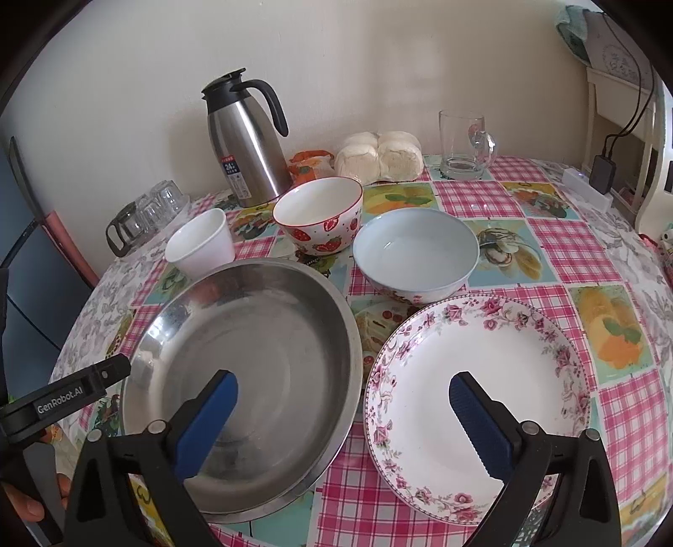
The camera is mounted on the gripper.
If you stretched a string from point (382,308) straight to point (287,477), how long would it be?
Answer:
Going straight from point (382,308) to point (287,477) covers 6.8 in.
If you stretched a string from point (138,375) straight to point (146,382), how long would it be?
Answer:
Going straight from point (138,375) to point (146,382) covers 0.4 in.
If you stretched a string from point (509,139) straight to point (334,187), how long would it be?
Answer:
Going straight from point (509,139) to point (334,187) covers 18.1 in.
